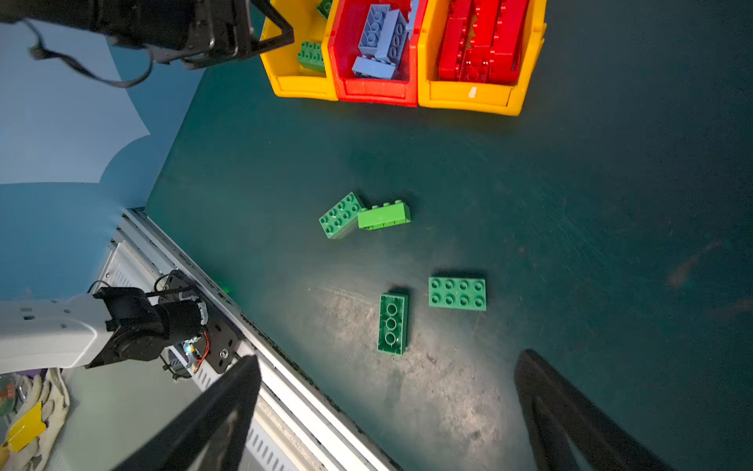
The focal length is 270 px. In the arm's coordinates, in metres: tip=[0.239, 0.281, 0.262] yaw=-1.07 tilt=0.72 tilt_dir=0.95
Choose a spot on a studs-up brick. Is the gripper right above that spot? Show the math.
Studs-up brick: pixel (457, 293)
Where the gripper would land: (444, 300)
Gap right in the picture ≈ 0.015 m
Gap up in the picture ≈ 0.007 m
Picture right, in the arm's axes = (cos(yaw), sin(yaw)) = (cos(-1.07), sin(-1.07)) = (0.480, -0.877)
Picture up, in the arm's axes = (-sin(yaw), cos(yaw)) = (0.877, 0.480)
Move = gap right × picture right + gap up × picture up = 0.015 × (0.480, -0.877) + 0.007 × (0.877, 0.480) = (0.013, -0.010) m
Target = tip + move = (0.239, 0.281) + (0.013, -0.010) = (0.252, 0.271) m
Distance to move = √(0.013² + (-0.010)²) = 0.016 m
Lined up (within 0.02 m)? 0.016 < 0.02, so yes
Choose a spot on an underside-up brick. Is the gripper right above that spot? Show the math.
Underside-up brick: pixel (392, 324)
Where the gripper would land: (444, 300)
Gap right in the picture ≈ -0.065 m
Gap up in the picture ≈ -0.031 m
Picture right, in the arm's axes = (cos(yaw), sin(yaw)) = (cos(-1.07), sin(-1.07)) = (0.480, -0.877)
Picture up, in the arm's axes = (-sin(yaw), cos(yaw)) = (0.877, 0.480)
Move = gap right × picture right + gap up × picture up = -0.065 × (0.480, -0.877) + (-0.031) × (0.877, 0.480) = (-0.058, 0.042) m
Target = tip + move = (0.239, 0.281) + (-0.058, 0.042) = (0.181, 0.323) m
Distance to move = √((-0.058)² + 0.042²) = 0.072 m
Lined up (within 0.02 m)? 0.072 ≥ 0.02, so no
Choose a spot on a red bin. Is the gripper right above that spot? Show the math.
Red bin: pixel (375, 87)
Where the gripper would land: (444, 300)
Gap right in the picture ≈ -0.075 m
Gap up in the picture ≈ 0.253 m
Picture right, in the arm's axes = (cos(yaw), sin(yaw)) = (cos(-1.07), sin(-1.07)) = (0.480, -0.877)
Picture up, in the arm's axes = (-sin(yaw), cos(yaw)) = (0.877, 0.480)
Move = gap right × picture right + gap up × picture up = -0.075 × (0.480, -0.877) + 0.253 × (0.877, 0.480) = (0.186, 0.187) m
Target = tip + move = (0.239, 0.281) + (0.186, 0.187) = (0.425, 0.468) m
Distance to move = √(0.186² + 0.187²) = 0.264 m
Lined up (within 0.02 m)? 0.264 ≥ 0.02, so no
